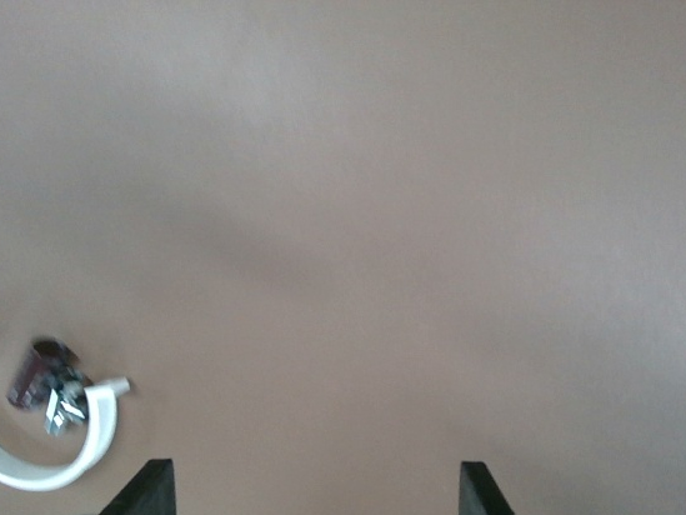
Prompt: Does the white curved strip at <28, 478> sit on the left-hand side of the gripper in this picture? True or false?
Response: True

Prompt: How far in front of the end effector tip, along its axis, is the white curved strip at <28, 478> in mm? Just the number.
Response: 272

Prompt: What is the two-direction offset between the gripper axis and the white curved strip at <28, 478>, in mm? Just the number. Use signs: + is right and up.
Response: (-287, -123)

